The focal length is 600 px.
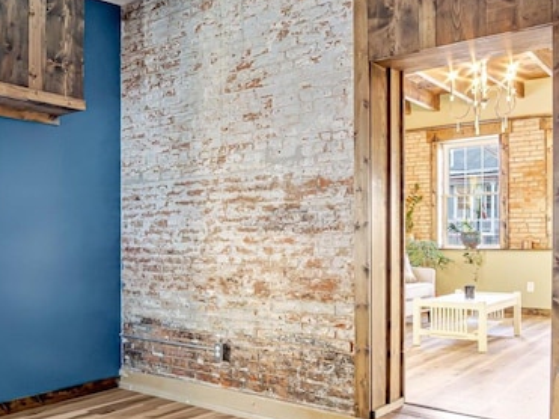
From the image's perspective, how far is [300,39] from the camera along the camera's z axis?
12.7ft

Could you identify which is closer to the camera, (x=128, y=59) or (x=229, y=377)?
(x=229, y=377)

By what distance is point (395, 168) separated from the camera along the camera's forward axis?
380 cm

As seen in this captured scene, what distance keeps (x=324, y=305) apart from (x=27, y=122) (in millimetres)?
2497

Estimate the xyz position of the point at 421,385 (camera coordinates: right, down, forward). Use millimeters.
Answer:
(1026, 1277, 4374)

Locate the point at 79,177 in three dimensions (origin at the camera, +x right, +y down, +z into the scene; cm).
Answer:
(-156, -25, 466)

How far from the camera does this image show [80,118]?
4.69 m

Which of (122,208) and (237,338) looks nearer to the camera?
(237,338)

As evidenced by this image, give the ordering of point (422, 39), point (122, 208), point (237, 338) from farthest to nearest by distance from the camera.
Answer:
point (122, 208) → point (237, 338) → point (422, 39)

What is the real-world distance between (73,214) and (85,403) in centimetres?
143

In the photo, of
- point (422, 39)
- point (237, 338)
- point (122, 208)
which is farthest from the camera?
point (122, 208)

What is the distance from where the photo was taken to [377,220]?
11.9 ft

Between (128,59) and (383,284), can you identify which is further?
(128,59)

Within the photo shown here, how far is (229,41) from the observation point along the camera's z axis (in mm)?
4266

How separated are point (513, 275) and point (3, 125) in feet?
22.7

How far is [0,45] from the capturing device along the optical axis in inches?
147

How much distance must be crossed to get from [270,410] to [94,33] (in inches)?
126

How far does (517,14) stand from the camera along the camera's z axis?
3110 millimetres

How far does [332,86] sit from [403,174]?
714 millimetres

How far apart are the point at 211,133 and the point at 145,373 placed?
1.95 metres

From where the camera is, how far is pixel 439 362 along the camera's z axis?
17.1 ft

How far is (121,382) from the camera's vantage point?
483cm

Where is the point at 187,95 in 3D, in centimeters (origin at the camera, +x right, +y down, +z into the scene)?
(-68, -84, 451)
